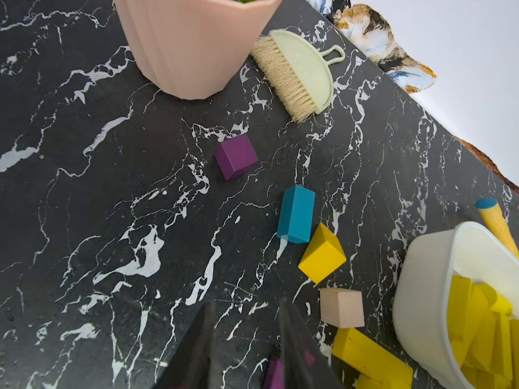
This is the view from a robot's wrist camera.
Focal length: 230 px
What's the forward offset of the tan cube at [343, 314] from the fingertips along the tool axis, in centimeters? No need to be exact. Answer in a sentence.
The approach-axis offset between the TCP and the tan cube at [343, 314] is 8 cm.
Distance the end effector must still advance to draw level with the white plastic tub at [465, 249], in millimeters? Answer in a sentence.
Along where the gripper points, the separation between its tips and the white plastic tub at [465, 249] is 163 mm.
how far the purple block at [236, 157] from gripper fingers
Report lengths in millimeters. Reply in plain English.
Straight-line range from the fingertips to the purple block at [236, 157]: 144 mm.
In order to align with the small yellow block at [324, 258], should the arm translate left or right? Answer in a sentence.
With respect to the fingers, the small yellow block at [324, 258] is located on the right.
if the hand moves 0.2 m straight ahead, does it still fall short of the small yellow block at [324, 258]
No.
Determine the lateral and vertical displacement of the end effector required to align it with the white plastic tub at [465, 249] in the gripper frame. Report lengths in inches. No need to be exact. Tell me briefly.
Move 11 in to the right and 5 in down.
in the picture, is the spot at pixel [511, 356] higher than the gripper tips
No.
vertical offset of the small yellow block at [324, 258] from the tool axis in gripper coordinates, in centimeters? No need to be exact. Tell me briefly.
You'd move 8 cm down.
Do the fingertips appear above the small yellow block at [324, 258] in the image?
No.
